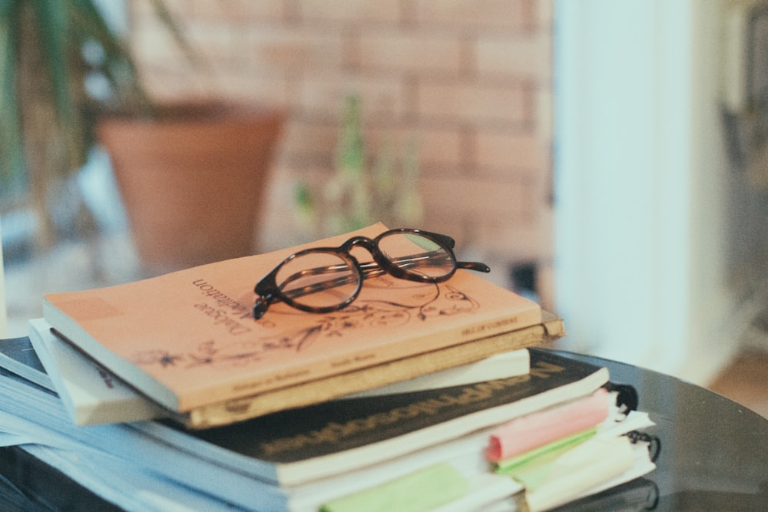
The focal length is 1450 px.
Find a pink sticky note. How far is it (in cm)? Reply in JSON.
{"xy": [547, 427], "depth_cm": 70.8}
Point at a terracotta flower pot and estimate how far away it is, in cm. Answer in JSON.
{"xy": [192, 180], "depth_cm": 197.5}
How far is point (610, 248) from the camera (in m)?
1.791
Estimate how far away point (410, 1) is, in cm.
200.8
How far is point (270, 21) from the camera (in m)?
2.144
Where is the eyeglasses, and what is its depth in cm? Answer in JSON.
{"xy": [348, 275], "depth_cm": 75.3}
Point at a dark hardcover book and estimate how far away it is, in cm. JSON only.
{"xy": [396, 421], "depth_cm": 68.3}
